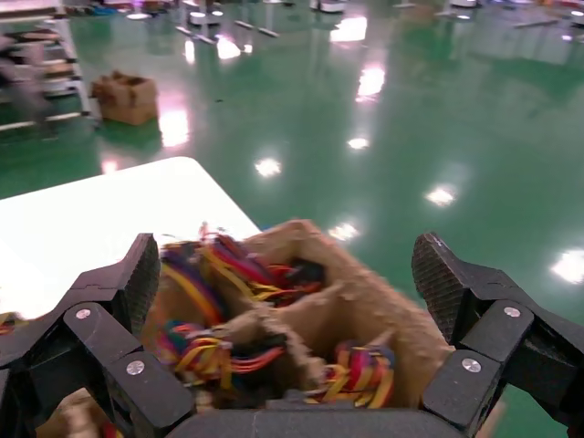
(1) Give the 3D distance separating the spot at (42, 265) and the spot at (305, 186).
Options: 1.64m | 3.55m
Solution: 1.64m
(2) Is the spot at (383, 116) nearer to the camera than the spot at (42, 265), or the other way round?
Options: the spot at (383, 116) | the spot at (42, 265)
Solution: the spot at (42, 265)
(3) I want the one farther from the camera, the spot at (436, 78) or the spot at (293, 350).
Options: the spot at (436, 78) | the spot at (293, 350)
Solution: the spot at (436, 78)
